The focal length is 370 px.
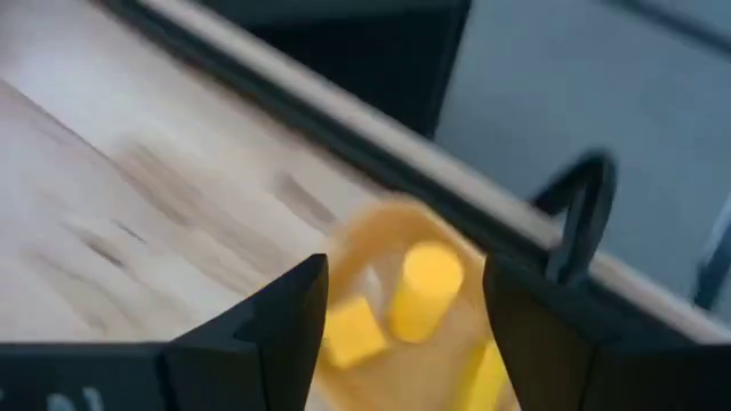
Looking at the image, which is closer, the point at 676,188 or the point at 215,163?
the point at 215,163

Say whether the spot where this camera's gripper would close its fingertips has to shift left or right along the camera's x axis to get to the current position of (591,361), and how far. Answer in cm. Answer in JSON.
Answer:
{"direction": "right", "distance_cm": 2.5}

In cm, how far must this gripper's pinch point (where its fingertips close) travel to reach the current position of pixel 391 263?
11.9

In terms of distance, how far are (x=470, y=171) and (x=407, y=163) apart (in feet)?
0.143

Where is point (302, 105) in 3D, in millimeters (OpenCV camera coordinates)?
(-49, -75, 269)

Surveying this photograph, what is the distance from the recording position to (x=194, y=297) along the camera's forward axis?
0.785 feet

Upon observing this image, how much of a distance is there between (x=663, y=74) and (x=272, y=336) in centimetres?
168.5

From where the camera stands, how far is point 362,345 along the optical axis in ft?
0.648

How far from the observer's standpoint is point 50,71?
0.294 metres

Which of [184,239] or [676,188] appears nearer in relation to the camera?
[184,239]

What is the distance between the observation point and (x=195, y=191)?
0.858ft

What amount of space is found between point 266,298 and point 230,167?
213mm

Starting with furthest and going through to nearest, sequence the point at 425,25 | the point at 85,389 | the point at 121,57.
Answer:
1. the point at 425,25
2. the point at 121,57
3. the point at 85,389

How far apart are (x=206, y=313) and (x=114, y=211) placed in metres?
0.101

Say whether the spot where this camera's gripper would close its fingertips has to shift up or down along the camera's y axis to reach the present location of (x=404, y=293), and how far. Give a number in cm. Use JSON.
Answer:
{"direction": "down", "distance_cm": 2.6}

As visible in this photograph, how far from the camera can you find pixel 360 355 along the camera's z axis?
197mm

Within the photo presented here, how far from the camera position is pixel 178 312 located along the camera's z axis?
0.236 metres

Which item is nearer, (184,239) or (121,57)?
(184,239)

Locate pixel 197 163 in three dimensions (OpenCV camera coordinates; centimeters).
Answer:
(-12.6, -3.2, 26.8)

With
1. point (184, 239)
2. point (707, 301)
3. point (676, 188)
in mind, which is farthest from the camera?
point (676, 188)

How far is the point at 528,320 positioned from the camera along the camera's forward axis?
0.257ft

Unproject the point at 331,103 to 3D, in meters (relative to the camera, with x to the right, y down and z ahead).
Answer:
(-0.028, -0.077, 0.272)

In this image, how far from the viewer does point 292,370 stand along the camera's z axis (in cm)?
7.6

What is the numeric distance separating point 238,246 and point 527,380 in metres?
0.210

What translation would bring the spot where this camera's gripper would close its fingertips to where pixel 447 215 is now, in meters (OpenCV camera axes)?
(0.040, -0.014, 0.135)

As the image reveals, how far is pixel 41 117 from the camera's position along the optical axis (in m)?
0.281

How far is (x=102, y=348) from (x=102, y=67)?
344 mm
